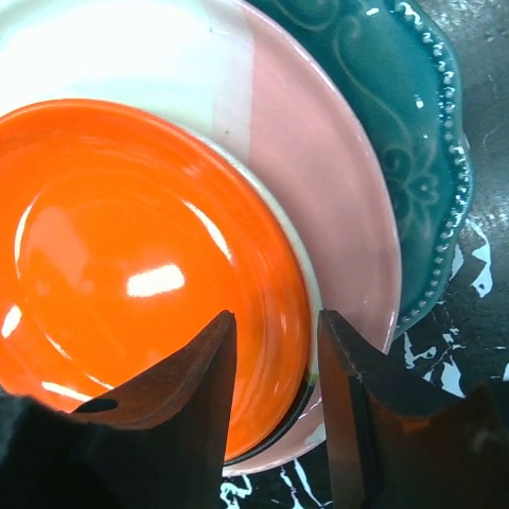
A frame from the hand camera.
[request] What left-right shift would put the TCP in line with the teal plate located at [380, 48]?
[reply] right 3.5 cm
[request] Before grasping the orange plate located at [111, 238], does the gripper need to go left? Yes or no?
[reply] yes
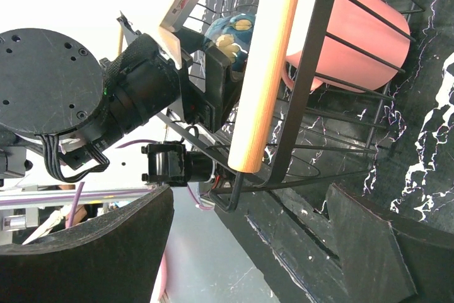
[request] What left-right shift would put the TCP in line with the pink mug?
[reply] right 7.5 cm
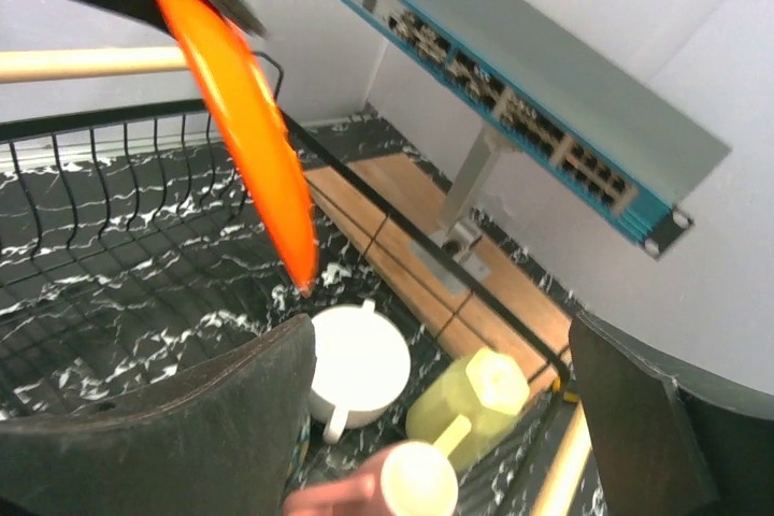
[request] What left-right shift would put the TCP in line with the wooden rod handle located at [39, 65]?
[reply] left 27.0 cm
